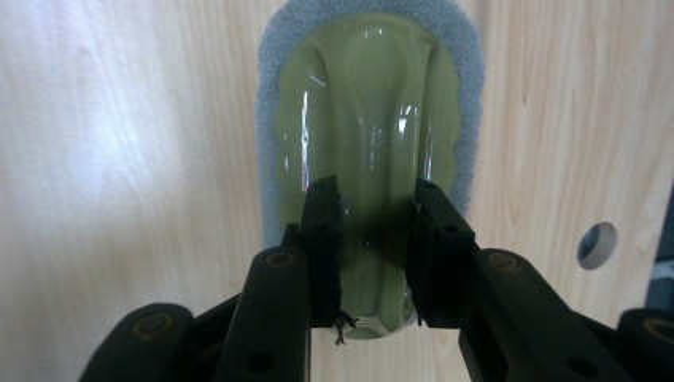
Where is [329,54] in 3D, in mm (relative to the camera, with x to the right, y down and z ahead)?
(-2, -34, 85)

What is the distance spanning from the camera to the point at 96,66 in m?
0.177

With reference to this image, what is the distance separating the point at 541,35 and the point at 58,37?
0.300 m

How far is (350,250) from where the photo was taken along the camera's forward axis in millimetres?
94

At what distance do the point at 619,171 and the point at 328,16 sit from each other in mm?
342

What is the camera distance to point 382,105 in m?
0.085

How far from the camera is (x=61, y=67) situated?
17.3 centimetres

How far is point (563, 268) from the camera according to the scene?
32.8cm

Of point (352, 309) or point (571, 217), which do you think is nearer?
point (352, 309)

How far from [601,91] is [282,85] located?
30.3 cm

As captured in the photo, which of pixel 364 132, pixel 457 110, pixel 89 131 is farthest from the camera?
pixel 89 131

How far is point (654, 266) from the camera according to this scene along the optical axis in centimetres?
41.2

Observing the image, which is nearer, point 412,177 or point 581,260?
point 412,177

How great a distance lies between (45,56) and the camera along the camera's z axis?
0.170 meters

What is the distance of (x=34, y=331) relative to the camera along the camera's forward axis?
0.666 feet

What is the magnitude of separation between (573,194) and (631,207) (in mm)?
84

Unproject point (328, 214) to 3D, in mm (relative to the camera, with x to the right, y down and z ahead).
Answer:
(-2, 6, 82)

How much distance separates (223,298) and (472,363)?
197mm

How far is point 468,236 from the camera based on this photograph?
7.5 cm

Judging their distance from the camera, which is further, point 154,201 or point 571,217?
point 571,217

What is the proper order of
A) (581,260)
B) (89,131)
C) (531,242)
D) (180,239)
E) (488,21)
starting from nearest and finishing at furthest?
(89,131) → (180,239) → (488,21) → (531,242) → (581,260)

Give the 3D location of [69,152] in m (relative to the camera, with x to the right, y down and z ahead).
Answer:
(-0.143, -0.021, 0.183)

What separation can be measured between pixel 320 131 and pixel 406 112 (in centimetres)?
2.4
